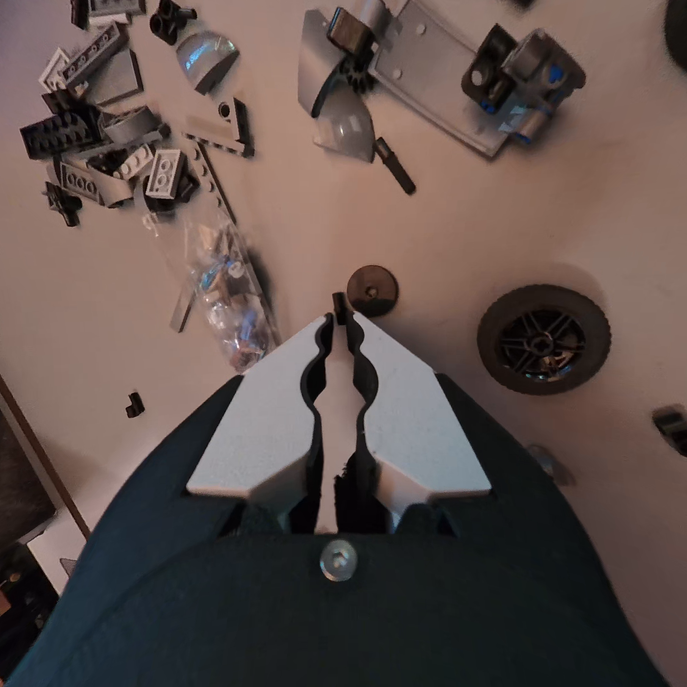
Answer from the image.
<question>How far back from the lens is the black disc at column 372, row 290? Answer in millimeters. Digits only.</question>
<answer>145</answer>
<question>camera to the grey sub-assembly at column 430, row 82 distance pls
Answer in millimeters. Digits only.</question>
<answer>112</answer>
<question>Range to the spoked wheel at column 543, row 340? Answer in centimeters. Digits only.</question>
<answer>11.7</answer>
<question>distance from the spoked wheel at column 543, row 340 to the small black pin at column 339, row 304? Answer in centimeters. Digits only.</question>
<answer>8.7</answer>
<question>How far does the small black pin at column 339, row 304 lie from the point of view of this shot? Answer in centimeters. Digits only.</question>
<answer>15.0</answer>
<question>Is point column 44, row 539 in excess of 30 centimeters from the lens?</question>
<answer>yes</answer>
